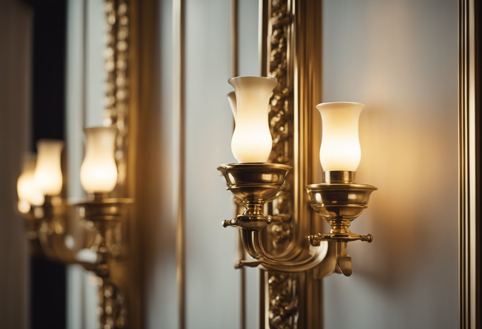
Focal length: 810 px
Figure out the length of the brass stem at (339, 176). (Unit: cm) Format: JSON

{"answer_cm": 4.4}

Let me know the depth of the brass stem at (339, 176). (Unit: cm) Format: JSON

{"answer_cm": 119.1}

